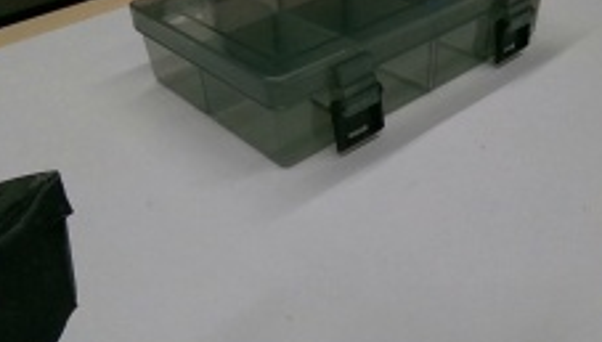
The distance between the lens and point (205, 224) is 23.3 cm.
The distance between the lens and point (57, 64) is 36.8 cm.
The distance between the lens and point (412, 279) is 20.1 cm.
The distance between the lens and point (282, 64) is 24.1 cm.
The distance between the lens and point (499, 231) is 21.6 cm.
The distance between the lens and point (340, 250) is 21.5 cm.
